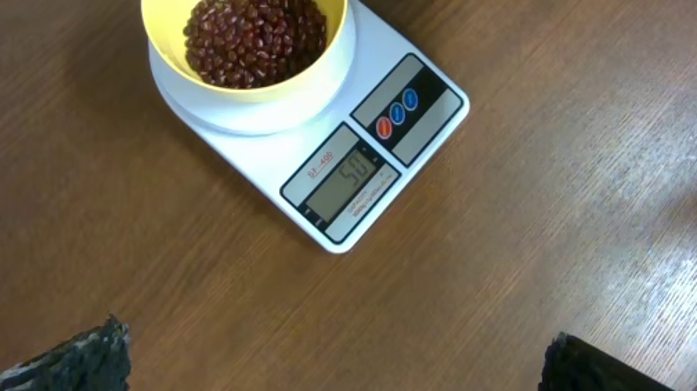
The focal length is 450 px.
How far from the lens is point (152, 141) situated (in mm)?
327

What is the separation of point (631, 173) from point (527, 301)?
0.429ft

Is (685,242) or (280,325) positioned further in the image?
(685,242)

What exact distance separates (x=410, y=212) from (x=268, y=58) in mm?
144

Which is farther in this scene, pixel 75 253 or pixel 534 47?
pixel 534 47

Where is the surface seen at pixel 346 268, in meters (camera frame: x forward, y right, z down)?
(0.316, -0.001, 0.052)

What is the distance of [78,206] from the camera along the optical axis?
1.030 ft

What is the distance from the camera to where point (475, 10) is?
36.4cm

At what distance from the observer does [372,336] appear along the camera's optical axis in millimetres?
308

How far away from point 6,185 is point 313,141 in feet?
0.727

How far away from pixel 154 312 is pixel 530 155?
0.964 ft

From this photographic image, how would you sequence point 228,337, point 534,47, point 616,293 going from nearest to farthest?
point 228,337
point 616,293
point 534,47

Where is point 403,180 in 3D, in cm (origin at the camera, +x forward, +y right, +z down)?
(31.6, 3.8, -1.1)

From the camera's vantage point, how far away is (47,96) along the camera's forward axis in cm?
32.9

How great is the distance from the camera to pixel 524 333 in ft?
1.030

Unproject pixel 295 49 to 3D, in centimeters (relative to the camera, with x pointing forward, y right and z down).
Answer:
(29.6, -3.5, -9.6)

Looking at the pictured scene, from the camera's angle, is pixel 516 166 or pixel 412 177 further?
pixel 516 166

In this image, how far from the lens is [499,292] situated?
319 mm

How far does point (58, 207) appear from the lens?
1.027 feet

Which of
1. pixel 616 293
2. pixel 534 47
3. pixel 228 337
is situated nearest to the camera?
pixel 228 337

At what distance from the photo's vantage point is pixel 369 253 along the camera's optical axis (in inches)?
12.56

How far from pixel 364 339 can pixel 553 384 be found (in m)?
0.220

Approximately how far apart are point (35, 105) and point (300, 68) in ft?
0.669
